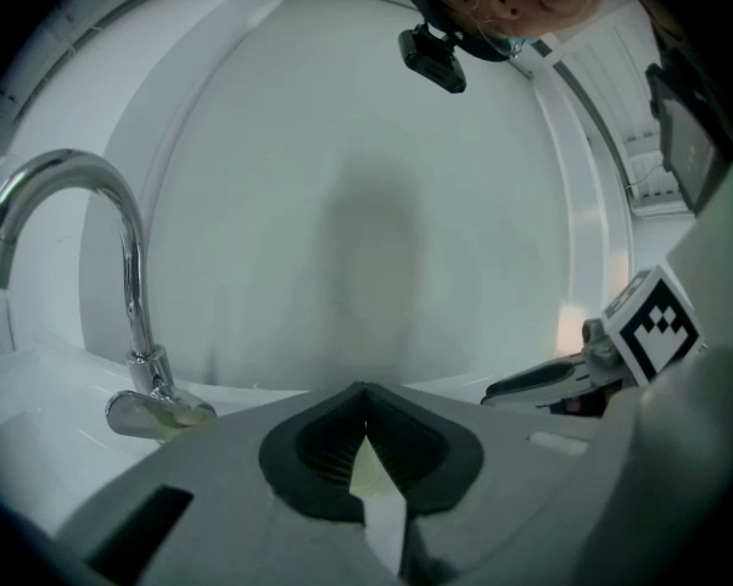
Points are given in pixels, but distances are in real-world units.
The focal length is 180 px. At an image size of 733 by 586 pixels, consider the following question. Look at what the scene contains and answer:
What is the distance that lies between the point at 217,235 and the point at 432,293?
0.463 metres

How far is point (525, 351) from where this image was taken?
52.6cm

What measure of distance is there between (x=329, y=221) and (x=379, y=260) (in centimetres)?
12.4

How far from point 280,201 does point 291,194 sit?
0.025 metres

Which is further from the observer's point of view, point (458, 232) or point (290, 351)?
point (458, 232)

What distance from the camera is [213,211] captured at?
279mm

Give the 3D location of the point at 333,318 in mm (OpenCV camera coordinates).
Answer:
(-65, 50, 352)

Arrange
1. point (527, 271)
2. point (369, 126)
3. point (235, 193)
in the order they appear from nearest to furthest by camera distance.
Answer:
point (235, 193)
point (369, 126)
point (527, 271)

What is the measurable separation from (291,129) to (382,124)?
20.9 centimetres

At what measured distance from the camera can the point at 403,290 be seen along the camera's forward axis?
1.261 ft

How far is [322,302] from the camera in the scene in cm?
34.5

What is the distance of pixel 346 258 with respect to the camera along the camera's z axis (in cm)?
35.0

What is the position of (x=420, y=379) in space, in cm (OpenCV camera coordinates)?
(13.2, 21.1, 41.4)

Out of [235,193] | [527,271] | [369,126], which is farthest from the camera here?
[527,271]

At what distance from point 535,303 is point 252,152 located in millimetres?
926

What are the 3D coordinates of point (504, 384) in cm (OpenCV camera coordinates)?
(15.5, 10.2, 16.5)

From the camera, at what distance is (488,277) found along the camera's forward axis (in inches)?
17.57

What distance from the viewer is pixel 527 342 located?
1.724 ft

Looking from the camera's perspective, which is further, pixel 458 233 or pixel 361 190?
pixel 458 233

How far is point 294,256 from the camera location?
0.326 meters

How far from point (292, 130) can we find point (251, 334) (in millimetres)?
431

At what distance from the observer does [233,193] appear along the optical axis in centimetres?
28.6
